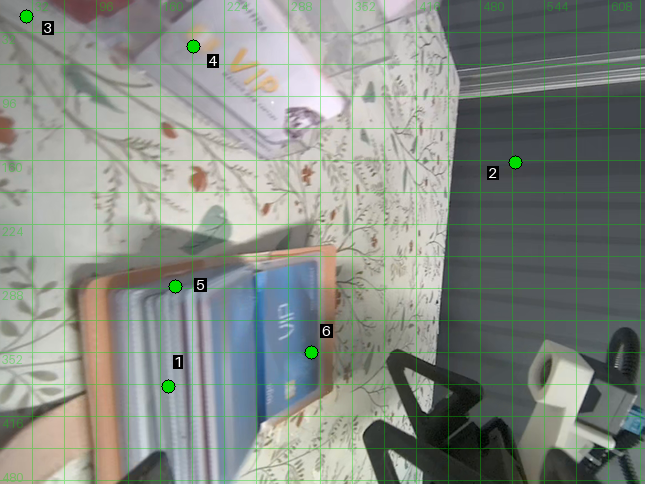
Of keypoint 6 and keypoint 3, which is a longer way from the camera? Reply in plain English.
Keypoint 6, it's more distant.
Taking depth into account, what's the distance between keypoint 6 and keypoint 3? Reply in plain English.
About 20 cm.
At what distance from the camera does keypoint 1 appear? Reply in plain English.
Its depth is about 15 cm.
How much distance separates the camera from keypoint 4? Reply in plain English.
It's 16 cm away.
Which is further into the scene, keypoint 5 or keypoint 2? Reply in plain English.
That's keypoint 2.
